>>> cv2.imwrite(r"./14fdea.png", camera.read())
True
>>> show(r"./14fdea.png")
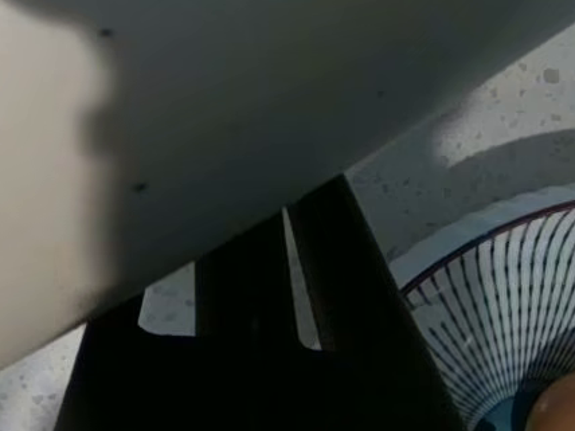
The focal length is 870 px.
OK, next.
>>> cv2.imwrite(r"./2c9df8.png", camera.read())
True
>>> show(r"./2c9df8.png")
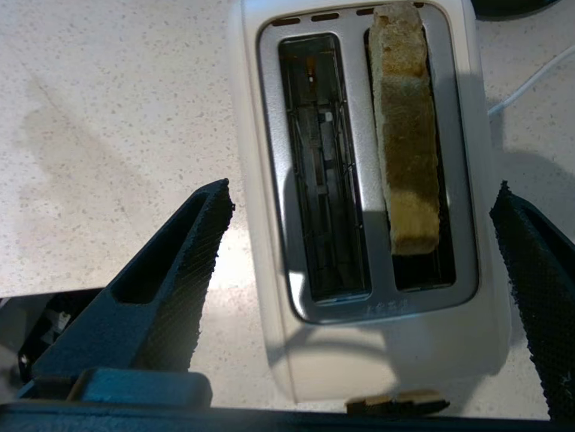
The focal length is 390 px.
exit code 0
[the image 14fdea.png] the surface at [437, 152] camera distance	0.25 metres
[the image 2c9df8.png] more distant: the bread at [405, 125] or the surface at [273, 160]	the surface at [273, 160]
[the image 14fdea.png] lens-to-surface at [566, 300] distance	0.27 metres
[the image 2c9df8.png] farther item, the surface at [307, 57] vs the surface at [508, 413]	the surface at [508, 413]
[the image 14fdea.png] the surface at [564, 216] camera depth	0.24 metres
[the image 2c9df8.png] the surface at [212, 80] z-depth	0.35 metres
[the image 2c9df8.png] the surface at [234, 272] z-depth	0.35 metres
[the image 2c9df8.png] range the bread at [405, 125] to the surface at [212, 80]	0.26 metres
